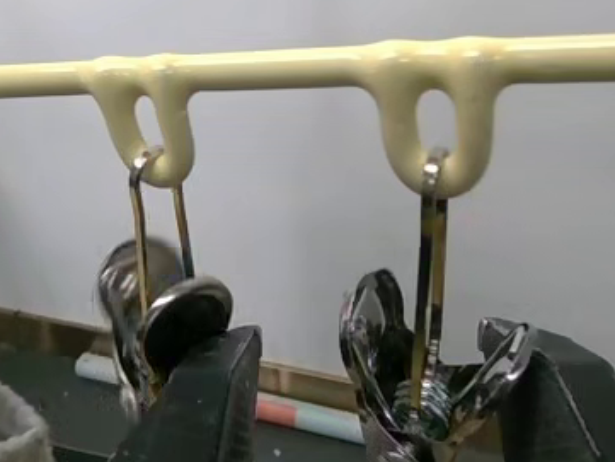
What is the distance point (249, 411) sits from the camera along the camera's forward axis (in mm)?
86

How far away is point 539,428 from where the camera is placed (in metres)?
0.08

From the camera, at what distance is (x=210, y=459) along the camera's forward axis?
66 mm

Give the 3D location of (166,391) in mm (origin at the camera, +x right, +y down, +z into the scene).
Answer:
(-17, 19, 77)

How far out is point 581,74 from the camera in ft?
0.28

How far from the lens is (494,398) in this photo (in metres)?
0.09

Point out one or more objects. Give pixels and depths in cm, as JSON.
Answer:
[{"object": "metal clip", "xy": [423, 430], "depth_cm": 9.5}]

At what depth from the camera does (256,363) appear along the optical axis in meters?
0.10

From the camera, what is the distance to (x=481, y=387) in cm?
9.4

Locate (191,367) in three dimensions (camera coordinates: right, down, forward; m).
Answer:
(-0.014, 0.017, 0.081)

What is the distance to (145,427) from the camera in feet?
0.24
